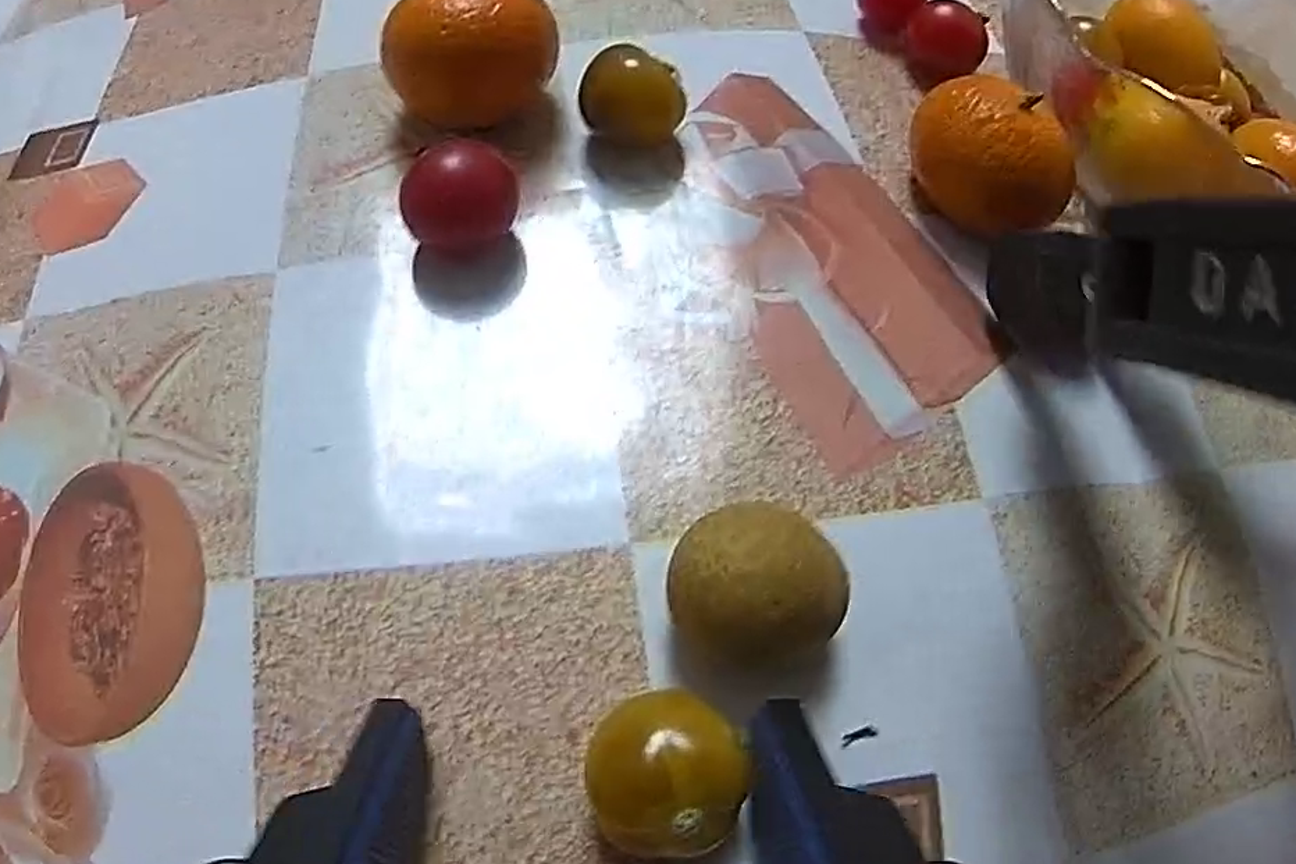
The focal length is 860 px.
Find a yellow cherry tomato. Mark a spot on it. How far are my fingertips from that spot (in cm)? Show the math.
Where the fingertips would meet: pixel (584, 721), depth ≈ 13.1 cm
Yellow cherry tomato: pixel (665, 763), depth ≈ 10.7 cm
Forward = object depth - fingertip depth = 10.7 - 13.1 = -2.4 cm
Right of the fingertips ≈ 1.1 cm
Down from the fingertips ≈ -0.1 cm
Distance = √(forward² + right² + down²) = √((-2.4)² + 1.1² + (-0.1)²) = 2.6 cm
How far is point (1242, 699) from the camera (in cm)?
12.6
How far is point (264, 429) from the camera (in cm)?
15.0
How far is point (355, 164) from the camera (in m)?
0.18
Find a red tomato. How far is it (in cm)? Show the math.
Position in the image: (456, 191)
Edge pixels: (399, 196), (519, 196)
Apparent span = 519 - 399 = 120 px
True span ≈ 2.3 cm
Distance from the camera = focal length · true span / apparent span = 860 · 2.3 / 120 = 16.5 cm
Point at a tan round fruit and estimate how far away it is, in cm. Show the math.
Position in the image: (758, 587)
Edge pixels: (666, 582), (848, 582)
Apparent span = 848 - 666 = 182 px
True span ≈ 2.6 cm
Distance from the camera = focal length · true span / apparent span = 860 · 2.6 / 182 = 12.3 cm
